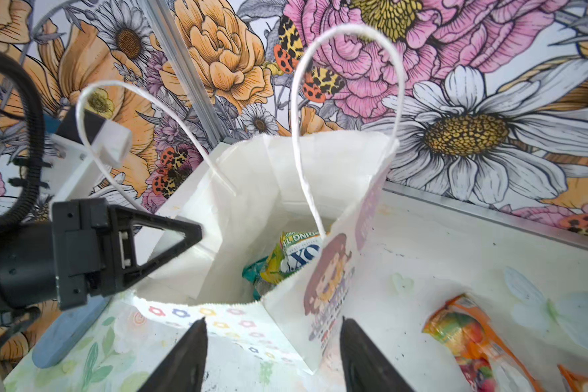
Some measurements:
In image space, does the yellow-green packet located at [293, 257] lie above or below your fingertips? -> Above.
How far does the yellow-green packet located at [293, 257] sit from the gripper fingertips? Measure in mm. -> About 196 mm.
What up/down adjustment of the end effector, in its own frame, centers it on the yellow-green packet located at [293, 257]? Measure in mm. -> 100 mm down.
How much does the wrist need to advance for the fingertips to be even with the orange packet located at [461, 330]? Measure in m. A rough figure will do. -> About 0.11 m.
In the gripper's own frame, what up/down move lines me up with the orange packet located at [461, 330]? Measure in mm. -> 156 mm down.
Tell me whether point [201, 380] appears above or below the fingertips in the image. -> Below.
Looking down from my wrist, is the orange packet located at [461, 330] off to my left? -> Nope.
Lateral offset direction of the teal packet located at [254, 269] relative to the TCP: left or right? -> Left.
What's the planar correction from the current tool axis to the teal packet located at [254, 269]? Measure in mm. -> 27 mm left and 161 mm down.
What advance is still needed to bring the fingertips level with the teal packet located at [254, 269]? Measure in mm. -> About 213 mm.
